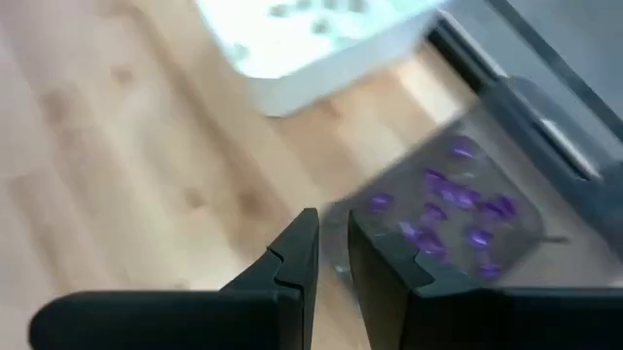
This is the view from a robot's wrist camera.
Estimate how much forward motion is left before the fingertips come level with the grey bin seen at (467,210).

5.8 inches

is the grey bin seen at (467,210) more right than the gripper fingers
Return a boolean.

true

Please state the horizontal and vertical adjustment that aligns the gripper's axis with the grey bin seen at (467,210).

right: 4.9 inches / down: 2.8 inches

